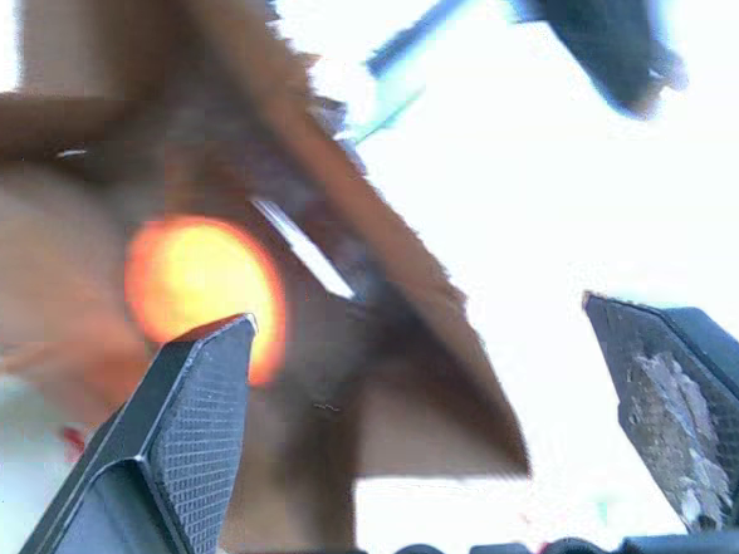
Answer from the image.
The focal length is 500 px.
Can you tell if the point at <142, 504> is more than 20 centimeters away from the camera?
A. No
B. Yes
A
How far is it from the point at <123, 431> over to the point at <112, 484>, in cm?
0.7 centimeters
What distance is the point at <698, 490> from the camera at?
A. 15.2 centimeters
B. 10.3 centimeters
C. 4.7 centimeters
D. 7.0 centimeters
D
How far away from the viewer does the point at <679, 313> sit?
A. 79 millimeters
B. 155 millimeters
A
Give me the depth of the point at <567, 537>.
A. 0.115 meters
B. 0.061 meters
B
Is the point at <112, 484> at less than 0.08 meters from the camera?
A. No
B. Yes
B
